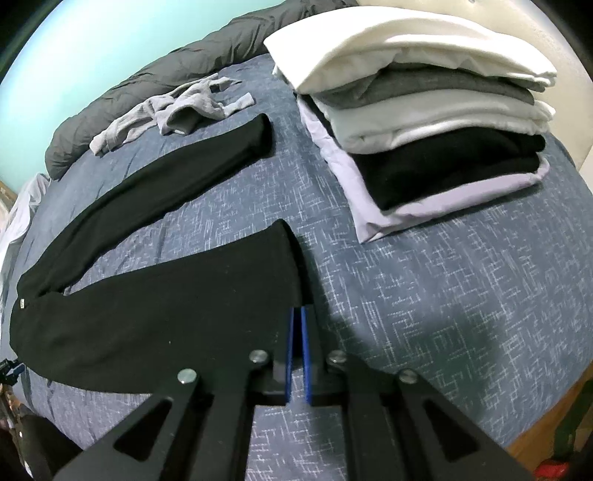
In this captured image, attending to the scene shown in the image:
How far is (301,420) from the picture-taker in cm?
12.7

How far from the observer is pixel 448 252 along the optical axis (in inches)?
6.32

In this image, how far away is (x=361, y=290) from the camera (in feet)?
0.552

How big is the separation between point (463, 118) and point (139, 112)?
83.1 centimetres

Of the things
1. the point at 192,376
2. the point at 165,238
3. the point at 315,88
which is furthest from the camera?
the point at 165,238

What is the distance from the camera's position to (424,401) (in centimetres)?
5.1

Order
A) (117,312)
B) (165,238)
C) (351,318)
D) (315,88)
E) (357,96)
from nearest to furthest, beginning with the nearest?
1. (315,88)
2. (357,96)
3. (351,318)
4. (117,312)
5. (165,238)

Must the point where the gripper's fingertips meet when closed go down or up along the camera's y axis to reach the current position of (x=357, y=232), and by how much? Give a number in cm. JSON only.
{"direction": "up", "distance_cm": 5.6}

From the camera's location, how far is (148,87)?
0.615 meters

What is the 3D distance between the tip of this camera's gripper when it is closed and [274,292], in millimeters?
51

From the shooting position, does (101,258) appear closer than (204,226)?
No

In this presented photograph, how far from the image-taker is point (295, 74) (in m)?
0.087

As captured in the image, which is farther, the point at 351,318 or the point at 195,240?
the point at 195,240

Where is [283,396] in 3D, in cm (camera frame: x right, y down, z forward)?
(-0.4, 4.6, 6.3)

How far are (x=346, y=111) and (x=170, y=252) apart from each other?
0.246 m

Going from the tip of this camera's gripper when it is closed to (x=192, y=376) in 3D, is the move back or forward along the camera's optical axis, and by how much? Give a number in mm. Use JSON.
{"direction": "back", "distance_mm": 66}

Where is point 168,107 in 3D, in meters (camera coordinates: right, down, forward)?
(-0.363, -0.421, 0.475)

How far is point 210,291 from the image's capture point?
0.196 metres

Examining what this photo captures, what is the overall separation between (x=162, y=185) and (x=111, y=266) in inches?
6.29

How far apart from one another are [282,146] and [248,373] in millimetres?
300

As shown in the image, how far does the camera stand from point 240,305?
7.05 inches

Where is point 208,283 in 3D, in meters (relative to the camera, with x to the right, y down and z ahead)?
(-0.081, 0.027, 0.201)

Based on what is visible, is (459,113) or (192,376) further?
(459,113)

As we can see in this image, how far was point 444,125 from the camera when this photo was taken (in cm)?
11.8

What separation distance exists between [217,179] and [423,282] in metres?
0.281

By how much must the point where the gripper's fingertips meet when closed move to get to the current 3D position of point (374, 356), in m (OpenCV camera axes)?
(0.053, 0.033, 0.010)

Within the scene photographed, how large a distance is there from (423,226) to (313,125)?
198mm
